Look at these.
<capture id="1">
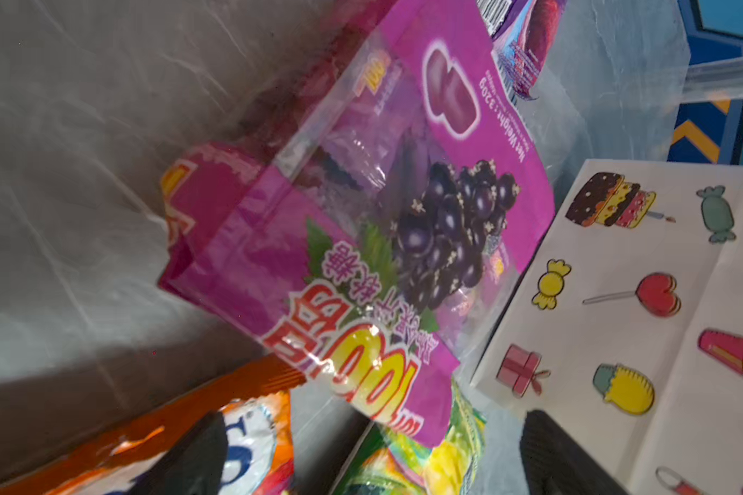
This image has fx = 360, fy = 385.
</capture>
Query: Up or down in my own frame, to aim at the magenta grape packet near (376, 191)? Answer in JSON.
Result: {"estimate": "up"}
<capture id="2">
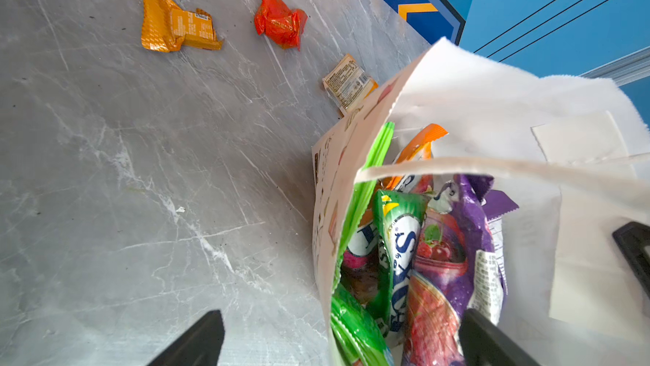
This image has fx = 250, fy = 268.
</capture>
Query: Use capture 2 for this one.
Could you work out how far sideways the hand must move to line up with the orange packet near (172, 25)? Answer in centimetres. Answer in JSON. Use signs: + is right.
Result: {"right_cm": -19.1}
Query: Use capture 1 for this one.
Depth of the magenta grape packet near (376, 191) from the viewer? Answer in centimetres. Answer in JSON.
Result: {"estimate_cm": 10.9}
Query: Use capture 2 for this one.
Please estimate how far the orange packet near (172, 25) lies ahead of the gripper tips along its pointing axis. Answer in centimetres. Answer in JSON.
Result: {"estimate_cm": 26.7}
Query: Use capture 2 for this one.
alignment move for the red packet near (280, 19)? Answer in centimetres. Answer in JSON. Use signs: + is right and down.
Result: {"right_cm": -8.1, "down_cm": -12.4}
